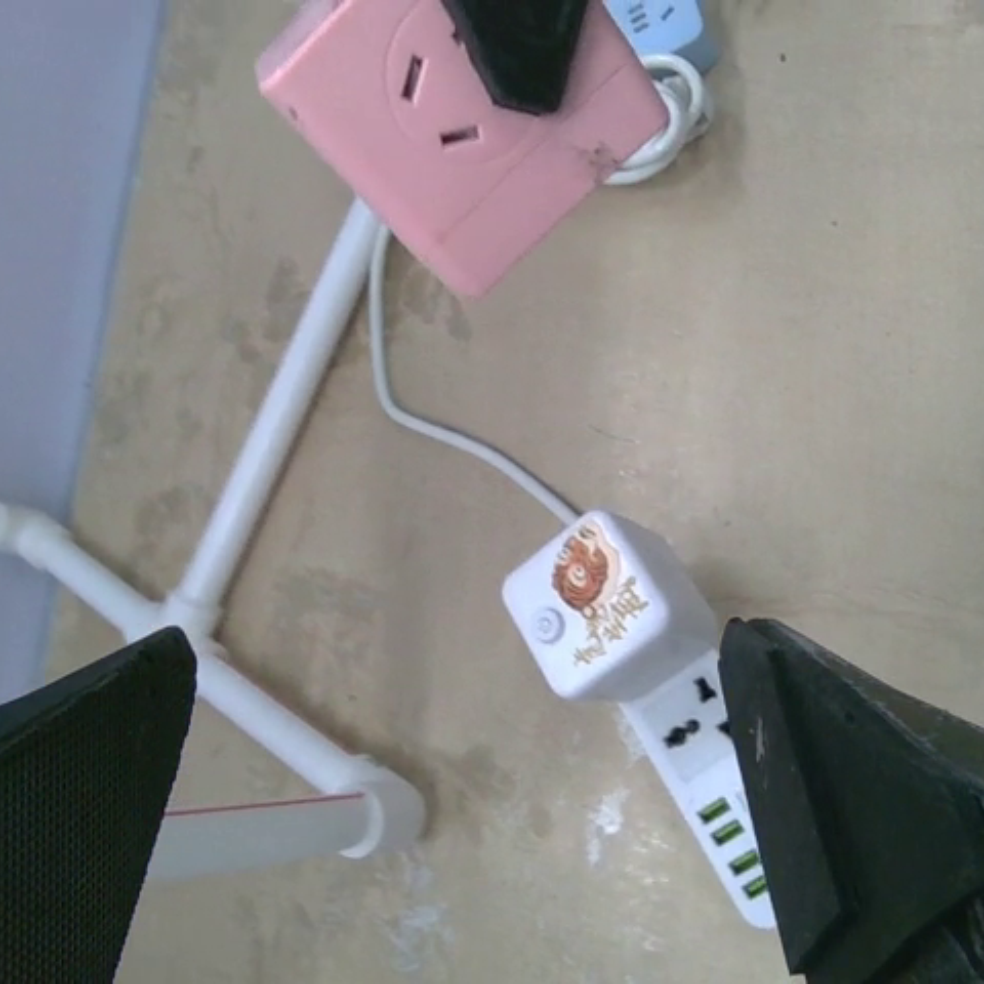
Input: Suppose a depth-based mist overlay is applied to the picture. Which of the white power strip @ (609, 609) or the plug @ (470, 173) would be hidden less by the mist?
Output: The plug
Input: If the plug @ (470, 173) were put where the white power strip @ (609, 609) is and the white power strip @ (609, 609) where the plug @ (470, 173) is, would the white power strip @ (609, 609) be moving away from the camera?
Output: No
